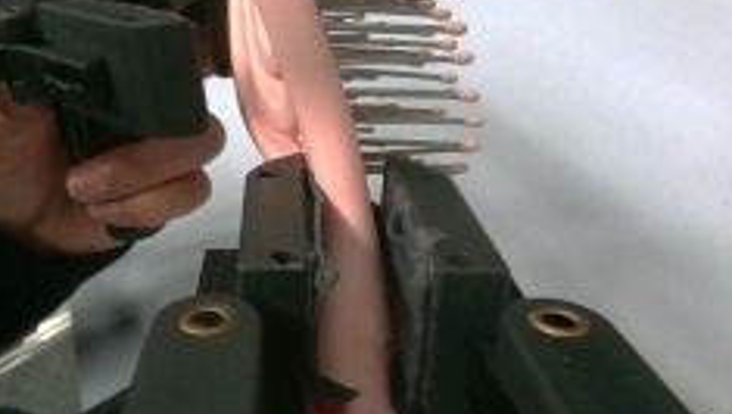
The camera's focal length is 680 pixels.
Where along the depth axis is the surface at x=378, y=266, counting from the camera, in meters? 0.092 m
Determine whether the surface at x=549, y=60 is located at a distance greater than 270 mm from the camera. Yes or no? yes
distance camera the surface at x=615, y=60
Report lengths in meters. 0.343 m
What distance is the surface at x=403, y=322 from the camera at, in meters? 0.086 m
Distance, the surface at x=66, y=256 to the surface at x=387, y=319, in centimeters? 19.7 cm
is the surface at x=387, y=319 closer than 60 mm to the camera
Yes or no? no
